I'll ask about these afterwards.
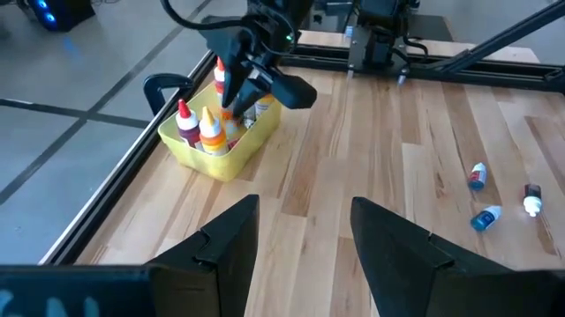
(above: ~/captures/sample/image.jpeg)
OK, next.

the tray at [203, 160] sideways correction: 13 centimeters to the left
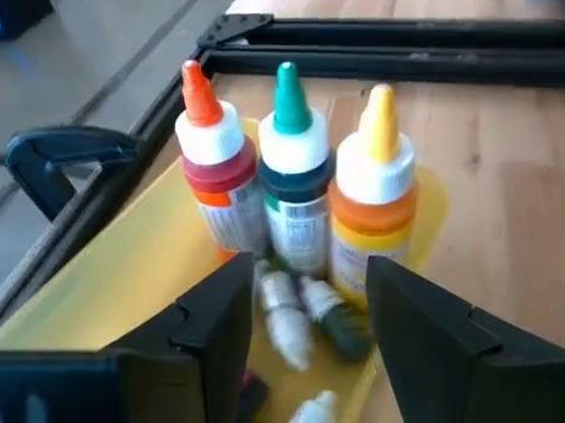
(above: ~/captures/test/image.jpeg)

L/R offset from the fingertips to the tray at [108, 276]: 9 centimeters to the left
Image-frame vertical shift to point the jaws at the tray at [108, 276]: down
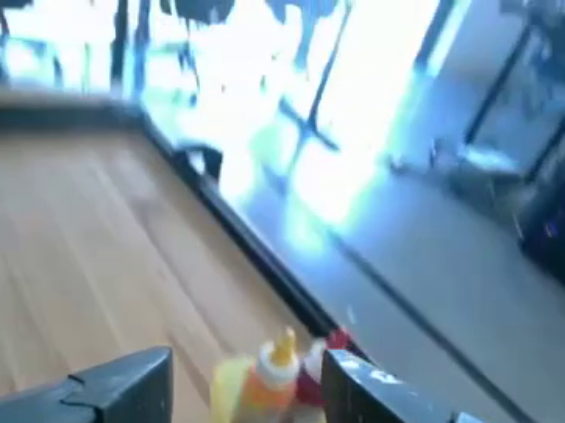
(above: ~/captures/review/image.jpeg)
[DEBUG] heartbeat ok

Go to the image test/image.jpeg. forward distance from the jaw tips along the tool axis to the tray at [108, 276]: 7 centimeters
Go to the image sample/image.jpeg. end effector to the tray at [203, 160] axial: 29 centimeters
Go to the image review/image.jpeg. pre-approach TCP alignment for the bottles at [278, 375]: 3 centimeters to the right and 11 centimeters down
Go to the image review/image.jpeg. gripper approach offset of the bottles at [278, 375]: 19 centimeters
